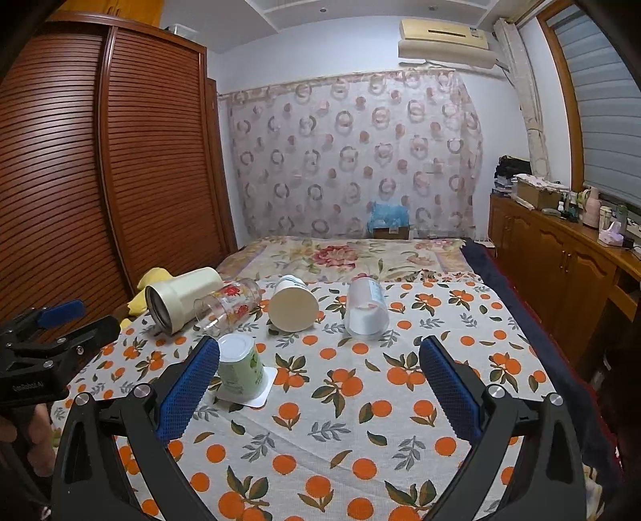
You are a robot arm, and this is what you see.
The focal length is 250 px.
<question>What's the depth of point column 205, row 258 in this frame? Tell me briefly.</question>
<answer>It's 1.3 m away.</answer>
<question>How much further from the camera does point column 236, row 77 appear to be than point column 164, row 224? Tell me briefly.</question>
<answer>Point column 236, row 77 is farther by 0.9 m.</answer>
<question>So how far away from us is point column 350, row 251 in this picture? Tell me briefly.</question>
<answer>Somewhere near 1.4 m.</answer>
